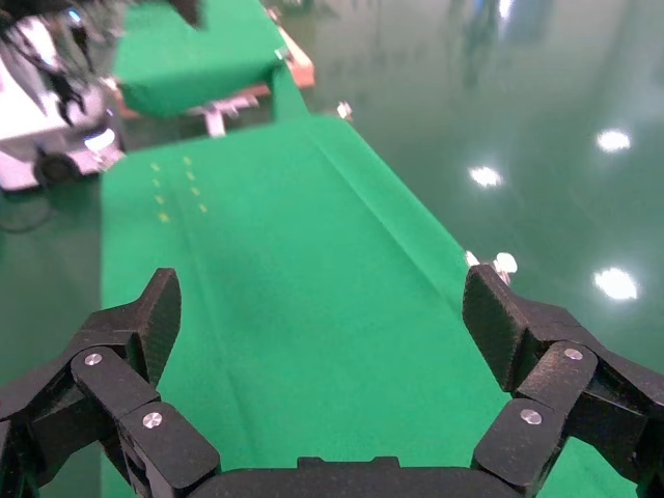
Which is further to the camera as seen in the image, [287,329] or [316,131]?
[316,131]

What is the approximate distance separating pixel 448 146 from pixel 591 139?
464 millimetres

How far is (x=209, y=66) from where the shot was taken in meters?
1.183

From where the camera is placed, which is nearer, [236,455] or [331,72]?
[236,455]

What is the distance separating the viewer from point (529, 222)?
4.355ft

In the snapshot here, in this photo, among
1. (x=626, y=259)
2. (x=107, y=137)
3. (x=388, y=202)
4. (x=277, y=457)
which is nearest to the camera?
(x=277, y=457)

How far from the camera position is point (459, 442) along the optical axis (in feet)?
1.726

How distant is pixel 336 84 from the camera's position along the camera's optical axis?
2.160 metres

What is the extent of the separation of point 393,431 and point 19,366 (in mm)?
1001

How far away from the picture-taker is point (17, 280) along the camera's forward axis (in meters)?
1.265

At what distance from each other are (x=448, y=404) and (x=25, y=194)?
5.471 ft

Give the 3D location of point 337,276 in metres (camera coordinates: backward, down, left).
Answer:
(-0.716, 0.043, -0.007)

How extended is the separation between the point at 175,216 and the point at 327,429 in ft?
1.674

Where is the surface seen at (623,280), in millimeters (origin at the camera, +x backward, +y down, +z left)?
(-1142, 77, -696)

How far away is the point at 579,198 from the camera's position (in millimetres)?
1386

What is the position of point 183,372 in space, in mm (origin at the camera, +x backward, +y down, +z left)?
(-606, 171, 206)

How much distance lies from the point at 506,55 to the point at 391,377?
204.4 cm

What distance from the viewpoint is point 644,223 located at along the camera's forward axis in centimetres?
128.3

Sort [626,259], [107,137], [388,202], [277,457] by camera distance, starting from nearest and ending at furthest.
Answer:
[277,457] → [388,202] → [626,259] → [107,137]

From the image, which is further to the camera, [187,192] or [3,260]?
[3,260]

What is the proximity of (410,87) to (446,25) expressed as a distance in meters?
0.779

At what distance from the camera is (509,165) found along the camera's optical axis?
1.539 meters

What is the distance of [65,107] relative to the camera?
146.7 centimetres
